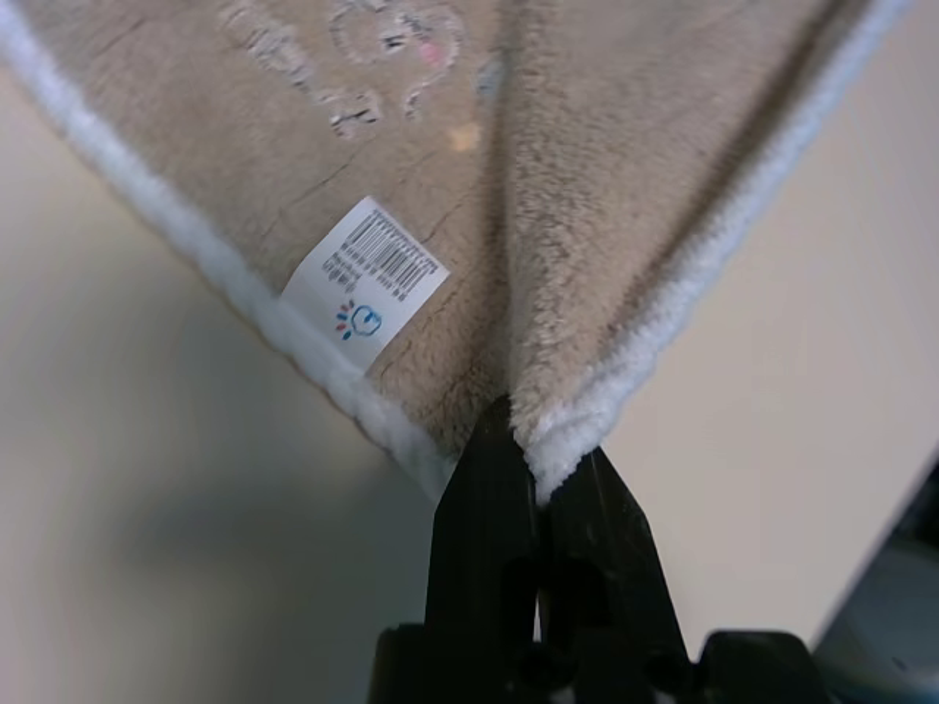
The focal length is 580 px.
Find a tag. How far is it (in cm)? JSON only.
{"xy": [361, 280], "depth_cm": 11.4}
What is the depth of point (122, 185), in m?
0.113
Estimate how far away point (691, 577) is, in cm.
13.6
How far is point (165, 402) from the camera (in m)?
0.116
